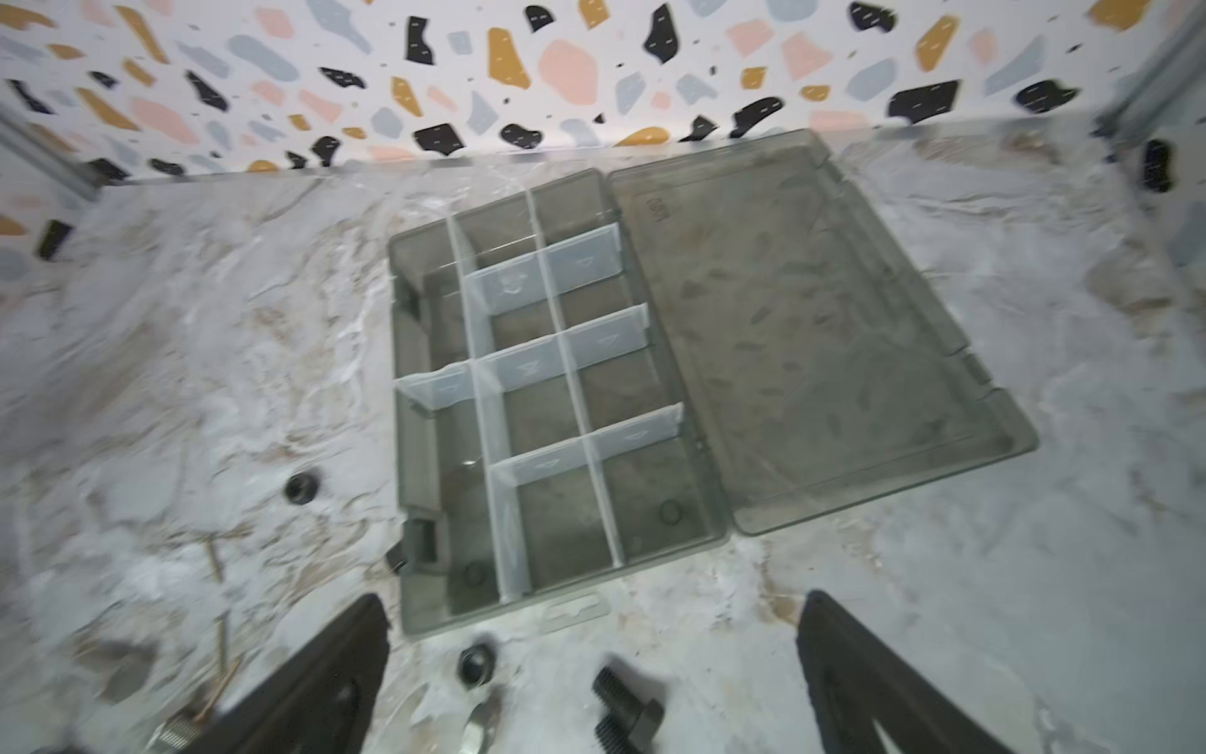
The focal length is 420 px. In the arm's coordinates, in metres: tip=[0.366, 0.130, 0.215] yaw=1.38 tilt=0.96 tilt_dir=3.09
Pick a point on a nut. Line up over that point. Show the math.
Nut: at (475, 663)
Spot straight below the gripper: (649, 611)
Error right in the picture ≈ -0.111 m
Error up in the picture ≈ -0.027 m
Picture right, in the arm's axes = (cos(yaw), sin(yaw)) = (cos(1.38), sin(1.38)) = (0.190, 0.982)
Picture up, in the arm's axes = (-sin(yaw), cos(yaw)) = (-0.982, 0.190)
Move = error right * picture right + error up * picture up = -0.111 * (0.190, 0.982) + (-0.027) * (-0.982, 0.190) = (0.005, -0.114) m
Goal = tip + move = (0.366, 0.130) + (0.005, -0.114) = (0.371, 0.016) m
Distance to move = sqrt(0.005^2 + (-0.114)^2) = 0.114 m
Lined up before moving (within 0.02 m)? 0.114 >= 0.02, so no
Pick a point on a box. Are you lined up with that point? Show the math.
Box: at (567, 522)
Spot straight below the gripper: (649, 611)
Error right in the picture ≈ -0.054 m
Error up in the picture ≈ 0.052 m
Picture right, in the arm's axes = (cos(yaw), sin(yaw)) = (cos(1.38), sin(1.38)) = (0.190, 0.982)
Picture up, in the arm's axes = (-sin(yaw), cos(yaw)) = (-0.982, 0.190)
Move = error right * picture right + error up * picture up = -0.054 * (0.190, 0.982) + 0.052 * (-0.982, 0.190) = (-0.061, -0.043) m
Goal = tip + move = (0.366, 0.130) + (-0.061, -0.043) = (0.305, 0.087) m
Distance to move = sqrt((-0.061)^2 + (-0.043)^2) = 0.075 m
Lined up (within 0.02 m)? 0.075 >= 0.02, so no
